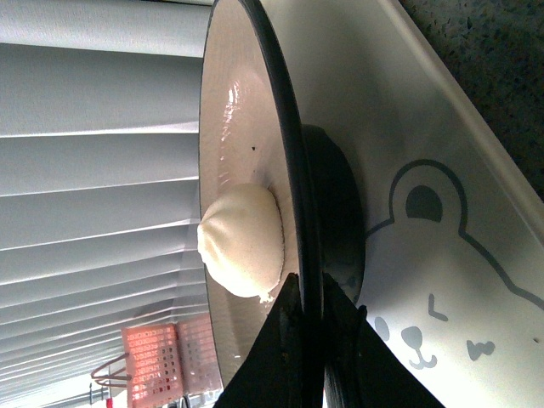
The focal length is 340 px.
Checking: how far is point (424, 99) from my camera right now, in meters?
0.108

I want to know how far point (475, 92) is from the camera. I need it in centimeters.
9.4

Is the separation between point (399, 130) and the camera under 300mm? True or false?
true

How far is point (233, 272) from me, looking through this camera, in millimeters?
162

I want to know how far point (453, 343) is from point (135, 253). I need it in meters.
0.681

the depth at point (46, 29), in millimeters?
255

